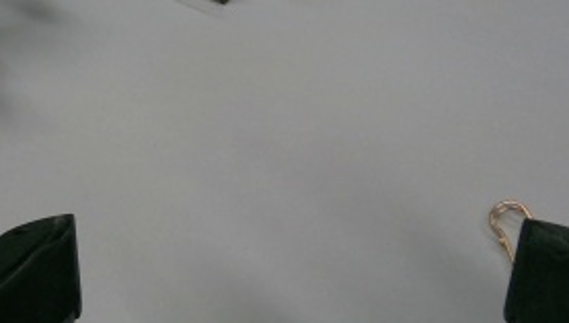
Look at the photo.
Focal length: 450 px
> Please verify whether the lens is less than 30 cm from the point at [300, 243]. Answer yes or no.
yes
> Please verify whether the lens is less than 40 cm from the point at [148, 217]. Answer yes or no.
yes
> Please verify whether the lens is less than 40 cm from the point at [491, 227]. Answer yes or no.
yes
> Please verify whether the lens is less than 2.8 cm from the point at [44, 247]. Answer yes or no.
no
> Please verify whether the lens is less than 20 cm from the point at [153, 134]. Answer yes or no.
no
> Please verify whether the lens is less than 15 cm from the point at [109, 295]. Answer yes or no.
no
